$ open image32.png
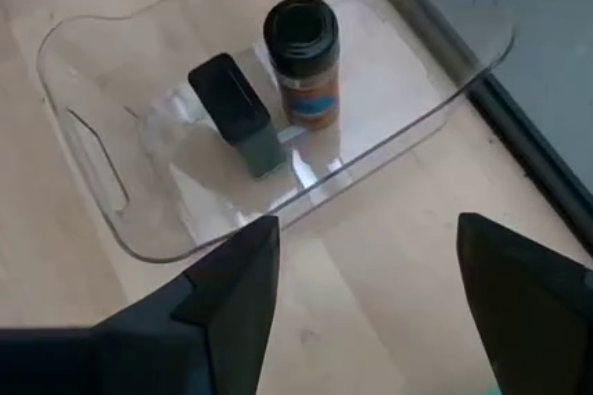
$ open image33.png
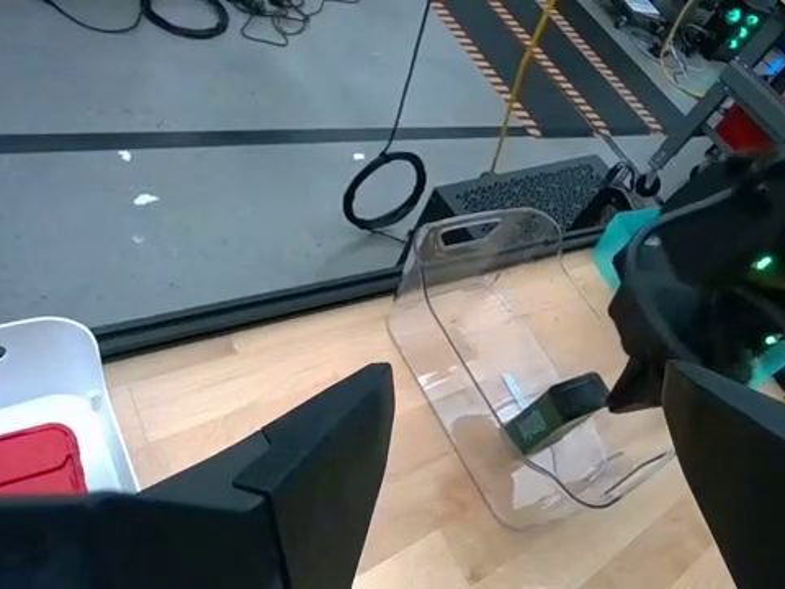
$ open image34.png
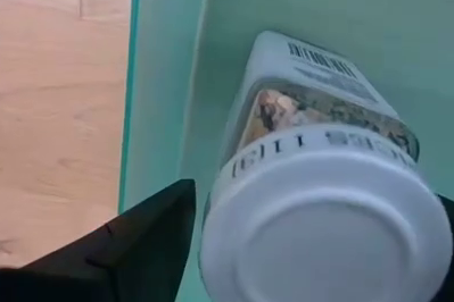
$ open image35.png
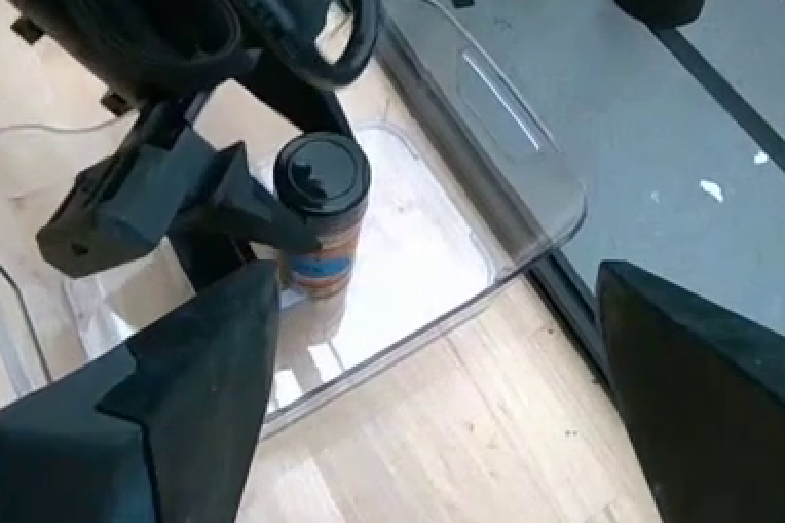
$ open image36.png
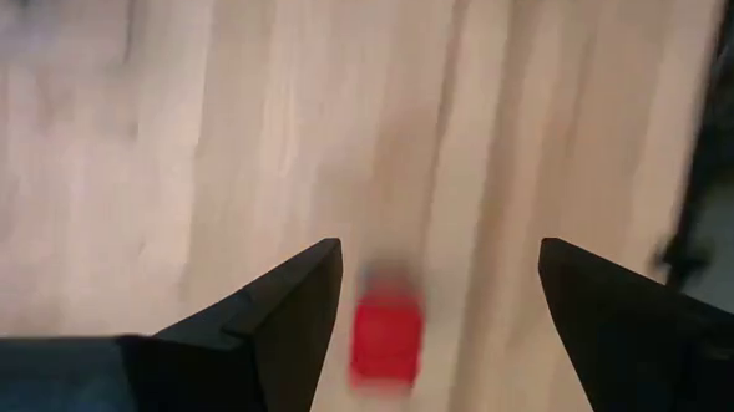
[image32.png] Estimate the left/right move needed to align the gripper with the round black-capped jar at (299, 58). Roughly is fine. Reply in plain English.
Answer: It's 1 inch left.
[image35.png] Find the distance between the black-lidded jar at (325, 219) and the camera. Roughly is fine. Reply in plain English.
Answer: The camera is 12 inches from the black-lidded jar at (325, 219).
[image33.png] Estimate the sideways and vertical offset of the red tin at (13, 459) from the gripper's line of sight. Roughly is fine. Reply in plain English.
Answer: Needs 9 inches left and 4 inches down to point at the red tin at (13, 459).
